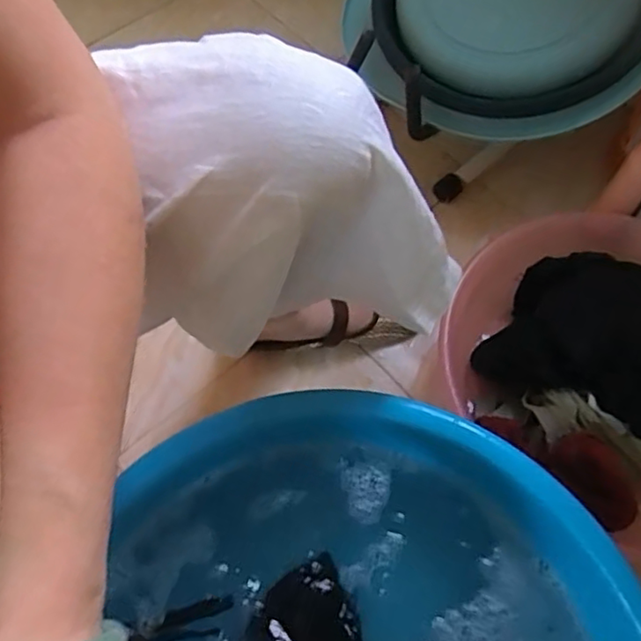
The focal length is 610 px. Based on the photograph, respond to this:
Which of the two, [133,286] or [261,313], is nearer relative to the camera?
[133,286]

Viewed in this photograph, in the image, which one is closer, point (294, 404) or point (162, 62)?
point (162, 62)

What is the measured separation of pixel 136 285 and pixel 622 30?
2.154 ft

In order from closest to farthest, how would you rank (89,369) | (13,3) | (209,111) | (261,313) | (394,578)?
(13,3), (89,369), (209,111), (261,313), (394,578)

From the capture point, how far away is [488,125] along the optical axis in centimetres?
68.9

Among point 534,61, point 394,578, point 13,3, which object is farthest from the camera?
point 534,61

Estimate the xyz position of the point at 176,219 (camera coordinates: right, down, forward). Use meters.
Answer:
(-0.073, -0.051, 0.302)

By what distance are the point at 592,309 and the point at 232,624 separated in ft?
1.54

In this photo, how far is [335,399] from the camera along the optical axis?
551 millimetres

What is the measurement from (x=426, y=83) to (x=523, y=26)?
12.3cm

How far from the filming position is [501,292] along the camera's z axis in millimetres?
743

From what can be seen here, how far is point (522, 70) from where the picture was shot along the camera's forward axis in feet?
2.18

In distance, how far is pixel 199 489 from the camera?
0.56 meters

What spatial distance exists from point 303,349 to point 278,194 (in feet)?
1.42

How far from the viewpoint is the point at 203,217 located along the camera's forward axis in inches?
11.87

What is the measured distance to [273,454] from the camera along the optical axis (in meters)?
0.56

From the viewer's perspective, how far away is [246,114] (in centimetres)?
27.9

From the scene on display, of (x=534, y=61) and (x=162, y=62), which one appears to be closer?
(x=162, y=62)

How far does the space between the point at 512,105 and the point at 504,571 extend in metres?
0.48

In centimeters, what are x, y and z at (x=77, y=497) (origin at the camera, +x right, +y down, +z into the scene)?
(-9.4, 6.7, 24.3)

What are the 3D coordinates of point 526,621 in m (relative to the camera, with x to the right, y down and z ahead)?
(0.167, 0.241, 0.530)

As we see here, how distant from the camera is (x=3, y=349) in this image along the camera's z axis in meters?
0.24

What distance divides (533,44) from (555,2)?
0.208 feet
